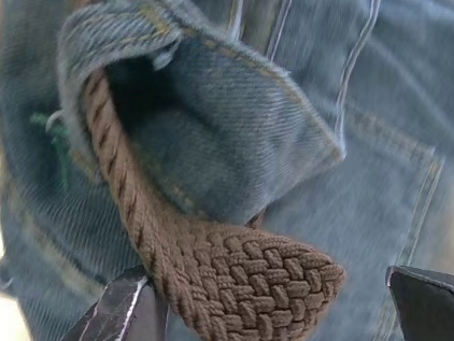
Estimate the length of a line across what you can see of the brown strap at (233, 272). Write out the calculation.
True size ≈ 5.8 cm
Edge pixels: (98, 161), (308, 334)
Size in the image = √((308 − 98)² + (334 − 161)²) = 272 px
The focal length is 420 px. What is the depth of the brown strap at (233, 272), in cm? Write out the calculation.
Distance = focal length × true size / size in the image = 420 × 5.8 / 272 = 9.0 cm
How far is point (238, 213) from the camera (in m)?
0.130
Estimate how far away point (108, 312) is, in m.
0.070
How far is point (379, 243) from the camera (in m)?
0.190
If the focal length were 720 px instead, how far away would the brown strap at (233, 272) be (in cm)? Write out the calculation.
Distance = focal length × true size / size in the image = 720 × 5.8 / 272 = 15.4 cm
